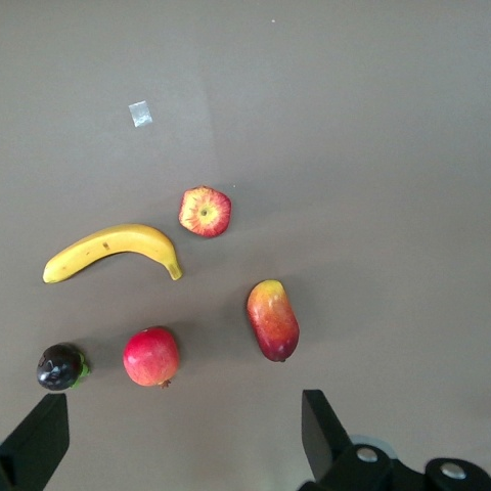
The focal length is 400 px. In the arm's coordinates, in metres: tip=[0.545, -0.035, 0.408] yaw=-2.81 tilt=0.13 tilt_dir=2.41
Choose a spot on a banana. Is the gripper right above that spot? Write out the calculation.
Banana: at (129, 237)
Going straight down, the gripper lands at: (187, 237)
Error right in the image ≈ -0.078 m
Error up in the image ≈ 0.007 m
Image right, in the arm's axes = (cos(yaw), sin(yaw)) = (cos(-2.81), sin(-2.81)) = (-0.946, -0.326)
Image up, in the arm's axes = (-sin(yaw), cos(yaw)) = (0.326, -0.946)
Move = error right × image right + error up × image up = -0.078 × (-0.946, -0.326) + 0.007 × (0.326, -0.946) = (0.076, 0.019) m
Target = tip + move = (0.545, -0.035) + (0.076, 0.019) = (0.621, -0.016) m
Length of the move = √(0.076² + 0.019²) = 0.078 m
Lined up (within 0.02 m)? 0.078 ≥ 0.02, so no
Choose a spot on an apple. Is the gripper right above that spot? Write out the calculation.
Apple: at (206, 207)
Going straight down, the gripper lands at: (187, 237)
Error right in the image ≈ 0.025 m
Error up in the image ≈ 0.048 m
Image right, in the arm's axes = (cos(yaw), sin(yaw)) = (cos(-2.81), sin(-2.81)) = (-0.946, -0.326)
Image up, in the arm's axes = (-sin(yaw), cos(yaw)) = (0.326, -0.946)
Move = error right × image right + error up × image up = 0.025 × (-0.946, -0.326) + 0.048 × (0.326, -0.946) = (-0.008, -0.054) m
Target = tip + move = (0.545, -0.035) + (-0.008, -0.054) = (0.537, -0.089) m
Length of the move = √((-0.008)² + (-0.054)²) = 0.055 m
Lined up (within 0.02 m)? 0.055 ≥ 0.02, so no
